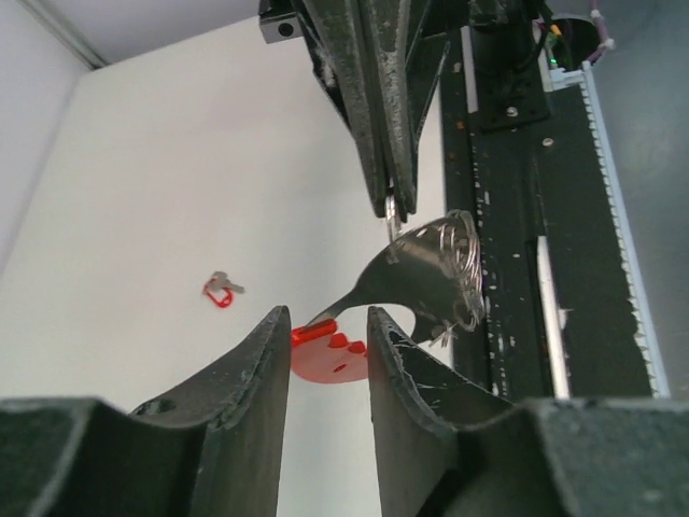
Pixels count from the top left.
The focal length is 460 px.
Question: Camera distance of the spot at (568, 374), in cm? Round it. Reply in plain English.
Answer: The distance from the camera to the spot at (568, 374) is 39 centimetres.

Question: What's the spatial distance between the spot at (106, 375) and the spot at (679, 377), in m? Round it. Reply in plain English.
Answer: The vector from the spot at (106, 375) to the spot at (679, 377) has a length of 0.59 metres.

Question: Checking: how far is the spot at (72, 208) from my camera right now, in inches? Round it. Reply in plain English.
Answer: The z-distance from the camera to the spot at (72, 208) is 29 inches.

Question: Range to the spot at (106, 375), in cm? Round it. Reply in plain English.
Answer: The distance from the camera to the spot at (106, 375) is 56 centimetres.

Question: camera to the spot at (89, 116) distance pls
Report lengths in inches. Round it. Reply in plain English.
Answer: The depth of the spot at (89, 116) is 33 inches.

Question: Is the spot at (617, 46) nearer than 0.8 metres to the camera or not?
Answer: yes

